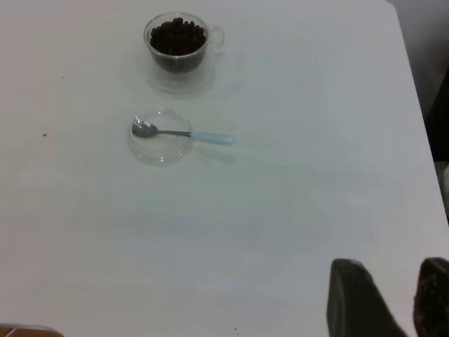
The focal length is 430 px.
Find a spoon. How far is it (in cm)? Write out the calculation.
Location: (142, 129)
Edges: (132, 126), (226, 143)
Size in the image = sqrt((226 - 132)**2 + (143 - 126)**2) = 96 px
True size ~ 12.5 cm
Distance = focal length * true size / size in the image = 430 * 12.5 / 96 = 56.0 cm
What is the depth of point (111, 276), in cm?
46.3
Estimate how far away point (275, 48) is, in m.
0.66
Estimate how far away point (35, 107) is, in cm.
58.2
